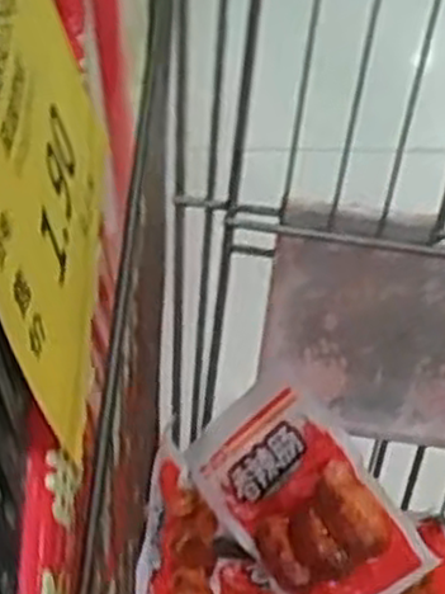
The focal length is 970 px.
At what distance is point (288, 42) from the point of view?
1.823 feet

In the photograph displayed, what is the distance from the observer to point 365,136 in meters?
0.563

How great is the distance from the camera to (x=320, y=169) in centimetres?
57.0

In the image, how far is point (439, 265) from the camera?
59.5 centimetres

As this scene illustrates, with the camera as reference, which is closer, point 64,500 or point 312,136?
point 64,500

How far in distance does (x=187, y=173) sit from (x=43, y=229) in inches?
9.44

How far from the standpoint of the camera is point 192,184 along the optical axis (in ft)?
1.972

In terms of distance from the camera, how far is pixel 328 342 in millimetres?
620

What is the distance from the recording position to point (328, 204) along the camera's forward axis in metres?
0.580

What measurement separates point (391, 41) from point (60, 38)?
0.574ft

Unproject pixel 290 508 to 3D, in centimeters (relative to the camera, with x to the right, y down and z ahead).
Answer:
(4.6, 14.2, 63.7)

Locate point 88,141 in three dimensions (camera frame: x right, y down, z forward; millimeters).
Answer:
(-72, -82, 529)

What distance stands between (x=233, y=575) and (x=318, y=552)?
0.074 metres

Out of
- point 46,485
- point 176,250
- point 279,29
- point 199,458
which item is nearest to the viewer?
point 46,485

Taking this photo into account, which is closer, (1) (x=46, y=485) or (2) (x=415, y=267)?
(1) (x=46, y=485)

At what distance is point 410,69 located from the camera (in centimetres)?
54.0

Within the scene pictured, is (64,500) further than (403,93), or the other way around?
(403,93)

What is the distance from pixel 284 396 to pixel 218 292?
0.081 meters

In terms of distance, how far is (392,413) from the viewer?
2.087ft

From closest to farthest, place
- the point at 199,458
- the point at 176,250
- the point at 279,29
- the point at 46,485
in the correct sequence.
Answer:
the point at 46,485
the point at 279,29
the point at 176,250
the point at 199,458

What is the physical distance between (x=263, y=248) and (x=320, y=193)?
0.168 feet

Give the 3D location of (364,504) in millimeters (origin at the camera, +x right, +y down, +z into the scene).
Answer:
(93, 135, 618)
